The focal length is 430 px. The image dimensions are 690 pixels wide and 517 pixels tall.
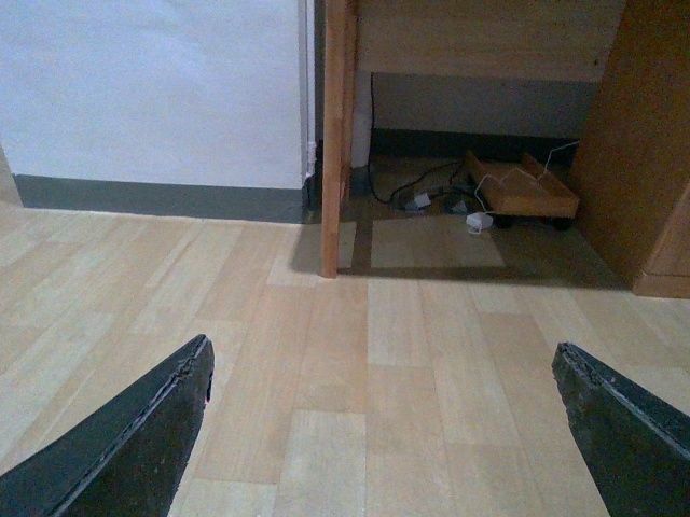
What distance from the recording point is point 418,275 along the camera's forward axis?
1.085 m

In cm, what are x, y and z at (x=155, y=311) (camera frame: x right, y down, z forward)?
(-40.7, 10.2, 92.5)

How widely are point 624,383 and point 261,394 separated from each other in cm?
71.8

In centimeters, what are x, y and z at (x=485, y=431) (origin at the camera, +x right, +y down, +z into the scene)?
(22.7, 26.9, 68.9)

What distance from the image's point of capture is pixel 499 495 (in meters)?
0.594

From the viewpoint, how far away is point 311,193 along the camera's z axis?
1230 millimetres

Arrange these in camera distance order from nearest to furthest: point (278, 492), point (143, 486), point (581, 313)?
1. point (143, 486)
2. point (278, 492)
3. point (581, 313)

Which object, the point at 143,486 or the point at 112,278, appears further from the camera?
the point at 112,278

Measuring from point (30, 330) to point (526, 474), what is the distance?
949 millimetres

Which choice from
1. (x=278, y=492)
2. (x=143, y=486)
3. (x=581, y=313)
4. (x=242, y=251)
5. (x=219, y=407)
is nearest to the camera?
(x=143, y=486)

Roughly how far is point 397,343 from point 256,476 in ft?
1.226

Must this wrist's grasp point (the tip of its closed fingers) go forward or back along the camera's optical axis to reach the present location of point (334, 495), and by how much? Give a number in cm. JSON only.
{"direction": "forward", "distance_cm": 48.8}

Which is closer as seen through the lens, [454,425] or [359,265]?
[454,425]

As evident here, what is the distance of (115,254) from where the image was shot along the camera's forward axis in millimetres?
1124

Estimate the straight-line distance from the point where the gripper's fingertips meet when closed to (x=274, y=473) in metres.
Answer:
0.597

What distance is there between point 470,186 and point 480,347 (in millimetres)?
755

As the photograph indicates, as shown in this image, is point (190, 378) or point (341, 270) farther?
point (341, 270)

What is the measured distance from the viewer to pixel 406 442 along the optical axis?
0.667m

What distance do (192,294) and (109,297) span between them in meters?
0.184

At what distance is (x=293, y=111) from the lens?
1.007 m

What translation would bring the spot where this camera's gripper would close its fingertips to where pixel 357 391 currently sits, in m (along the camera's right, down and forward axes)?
(0.013, 0.201, 0.652)

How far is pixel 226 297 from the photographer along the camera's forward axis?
97.9 centimetres

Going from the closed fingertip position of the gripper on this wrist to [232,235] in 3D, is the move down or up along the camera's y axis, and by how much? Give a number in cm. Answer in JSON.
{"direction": "up", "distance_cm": 10.5}

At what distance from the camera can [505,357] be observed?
0.843m

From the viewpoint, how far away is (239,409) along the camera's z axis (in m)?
0.712

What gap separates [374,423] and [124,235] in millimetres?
912

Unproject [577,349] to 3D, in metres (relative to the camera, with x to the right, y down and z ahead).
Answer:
(0.051, 0.019, 0.094)
